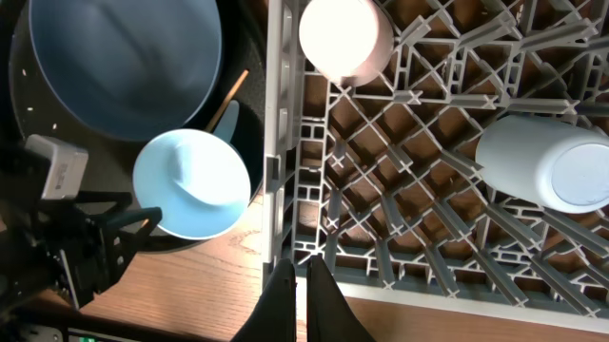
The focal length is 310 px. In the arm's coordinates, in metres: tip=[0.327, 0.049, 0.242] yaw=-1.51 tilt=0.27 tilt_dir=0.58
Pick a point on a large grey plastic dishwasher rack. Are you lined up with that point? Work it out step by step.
Large grey plastic dishwasher rack: at (382, 202)
Where the gripper would land: (334, 158)
Error right in the picture ≈ 0.050 m
Error up in the picture ≈ -0.041 m
Picture right, in the arm's axes = (cos(yaw), sin(yaw)) = (cos(-1.51), sin(-1.51)) = (0.061, -0.998)
Picture up, in the arm's axes = (-sin(yaw), cos(yaw)) = (0.998, 0.061)
Move = error right * picture right + error up * picture up = 0.050 * (0.061, -0.998) + (-0.041) * (0.998, 0.061) = (-0.038, -0.052) m
Target = tip + move = (0.327, 0.049) + (-0.038, -0.052) = (0.289, -0.003) m
Length of the move = sqrt((-0.038)^2 + (-0.052)^2) = 0.064 m
Lined up (within 0.02 m)? 0.064 >= 0.02, so no
